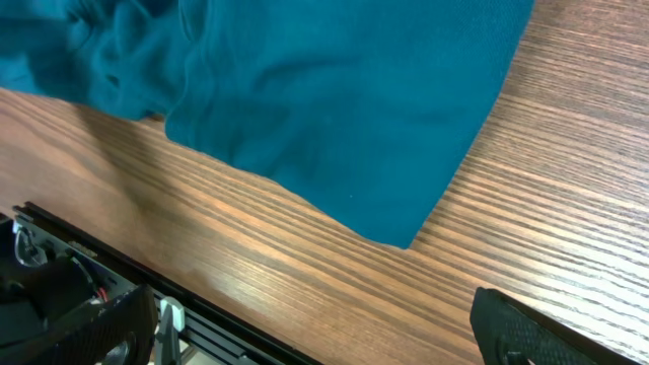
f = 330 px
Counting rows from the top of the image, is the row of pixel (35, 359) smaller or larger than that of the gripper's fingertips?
larger
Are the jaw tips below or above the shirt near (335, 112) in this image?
below
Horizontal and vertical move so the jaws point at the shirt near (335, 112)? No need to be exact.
right: 0 inches / up: 1 inch
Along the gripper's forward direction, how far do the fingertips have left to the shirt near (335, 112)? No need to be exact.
~5 inches
